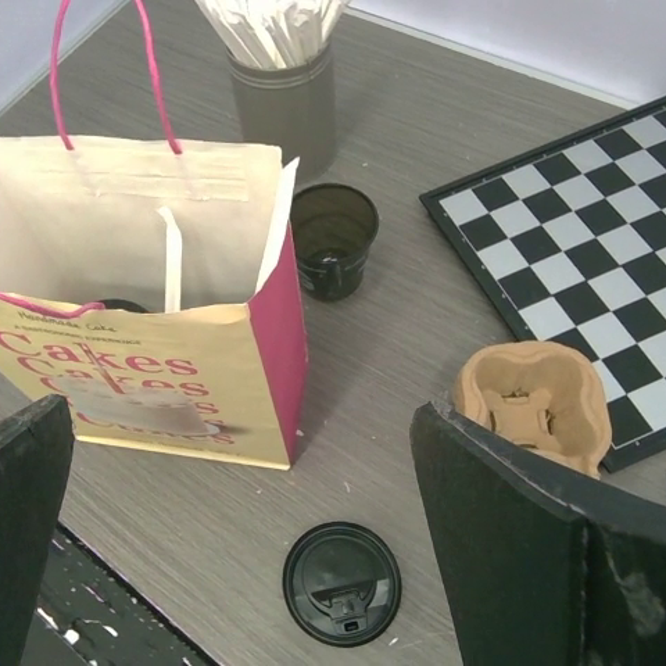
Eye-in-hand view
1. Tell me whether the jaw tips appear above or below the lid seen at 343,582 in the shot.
In the shot, the jaw tips are above the lid seen at 343,582.
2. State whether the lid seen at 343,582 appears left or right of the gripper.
right
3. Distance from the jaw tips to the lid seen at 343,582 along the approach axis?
It's 7.6 centimetres.
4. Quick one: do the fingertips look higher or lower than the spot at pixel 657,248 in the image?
In the image, the fingertips appear lower than the spot at pixel 657,248.
